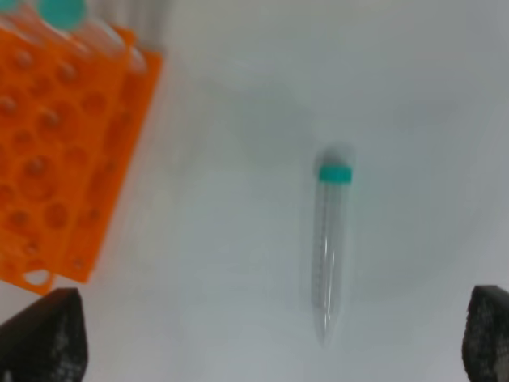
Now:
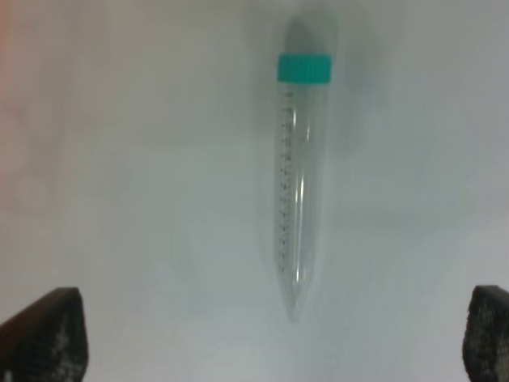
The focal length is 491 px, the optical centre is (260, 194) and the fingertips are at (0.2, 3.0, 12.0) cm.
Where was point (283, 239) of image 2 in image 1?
[318, 284]
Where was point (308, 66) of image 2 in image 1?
[338, 172]
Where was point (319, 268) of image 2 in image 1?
[343, 306]
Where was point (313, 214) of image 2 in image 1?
[340, 266]
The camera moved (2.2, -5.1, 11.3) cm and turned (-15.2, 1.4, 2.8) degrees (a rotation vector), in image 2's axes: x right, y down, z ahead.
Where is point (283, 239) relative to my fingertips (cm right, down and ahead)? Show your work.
In image 1: (318, 284)
Lens distortion: small
With the camera's turn undone = (318, 284) rotated by (15.2, -1.4, -2.8) degrees = (306, 150)
Disparity in y = 150 − 239 = -89 px
Pixels from centre = 150 − 194 = -44 px
Depth = (focal length × move down − pixels from centre × move ahead) / disparity = (491 × (-5.1) − (-44) × 11.3) / (-89) = (-2504.1 − (-497.2)) / (-89) = -2006.9 / (-89) = 22.5 cm
Right of the camera = (x − centre x) × depth / focal length = (283 − 260) × 22.5 / 491 = 1.1 cm
Down from the camera = (y − centre y) × depth / focal length = (239 − 194) × 22.5 / 491 = 2.1 cm
From the fingertips = (right, down, depth) − fingertips = (1.1, 2.1, 22.5) − (0.2, 3.0, 12.0) = (0.9, -0.9, 10.5) cm
Would the fingertips close on that exact spot? no
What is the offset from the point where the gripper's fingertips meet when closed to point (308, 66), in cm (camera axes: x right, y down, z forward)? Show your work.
In image 1: (338, 172)
Lens distortion: small
With the camera's turn undone = (338, 172) rotated by (15.2, -1.4, -2.8) degrees = (325, 33)
Disparity in y = 33 − 66 = -33 px
Pixels from centre = 33 − 194 = -161 px
Depth = (focal length × move down − pixels from centre × move ahead) / disparity = (491 × (-5.1) − (-161) × 11.3) / (-33) = (-2504.1 − (-1819.3)) / (-33) = -684.8 / (-33) = 20.8 cm
Right of the camera = (x − centre x) × depth / focal length = (308 − 260) × 20.8 / 491 = 2.0 cm
Down from the camera = (y − centre y) × depth / focal length = (66 − 194) × 20.8 / 491 = -5.4 cm
From the fingertips = (right, down, depth) − fingertips = (2.0, -5.4, 20.8) − (0.2, 3.0, 12.0) = (1.8, -8.4, 8.8) cm
Would the fingertips close on that exact spot? no
